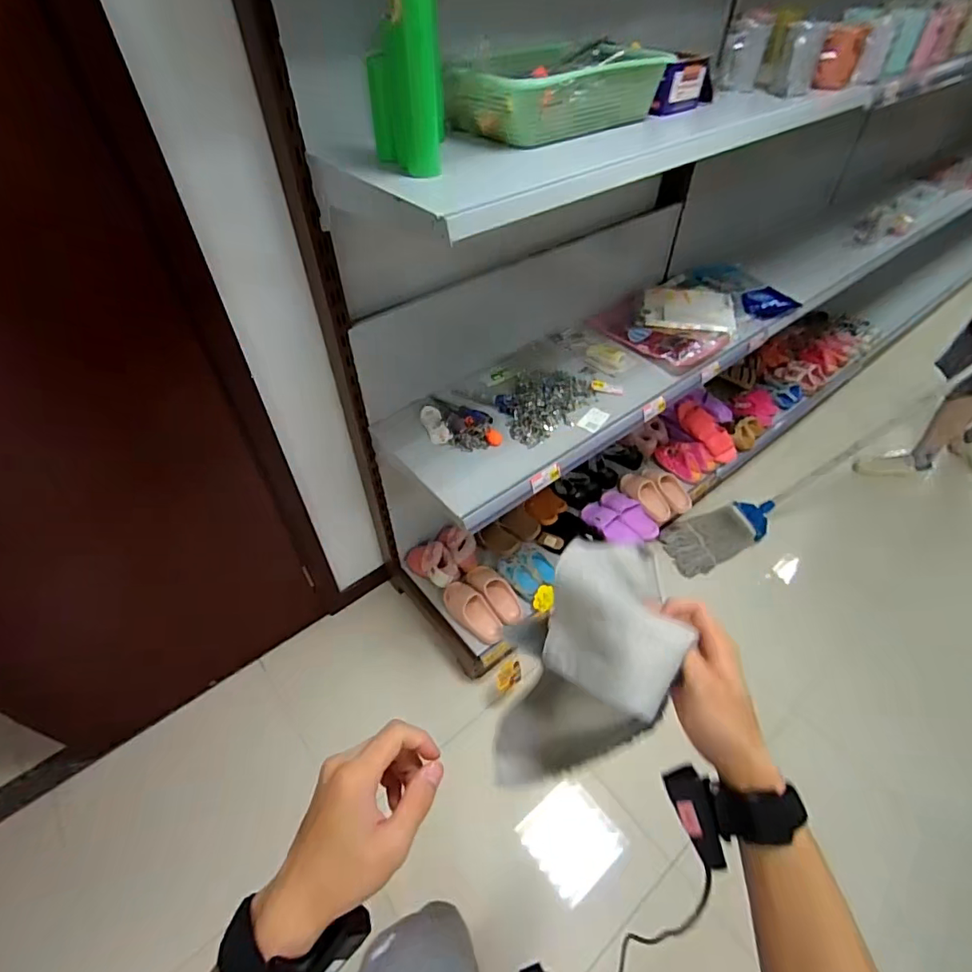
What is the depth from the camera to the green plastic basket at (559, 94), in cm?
91.6
